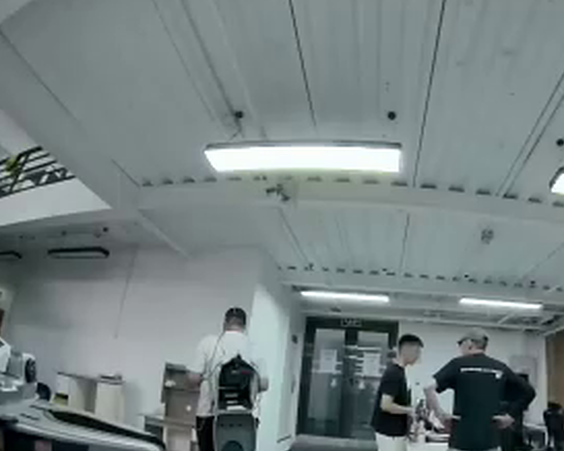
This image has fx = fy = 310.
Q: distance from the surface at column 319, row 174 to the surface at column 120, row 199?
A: 2.02 m.
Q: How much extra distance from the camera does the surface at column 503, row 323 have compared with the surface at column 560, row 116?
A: 3.08 m.
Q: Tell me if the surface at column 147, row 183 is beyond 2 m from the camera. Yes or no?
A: Yes.
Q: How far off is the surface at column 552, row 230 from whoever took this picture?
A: 2.46 m.
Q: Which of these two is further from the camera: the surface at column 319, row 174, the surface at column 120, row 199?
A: The surface at column 120, row 199.
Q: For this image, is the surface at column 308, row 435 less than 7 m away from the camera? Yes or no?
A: Yes.
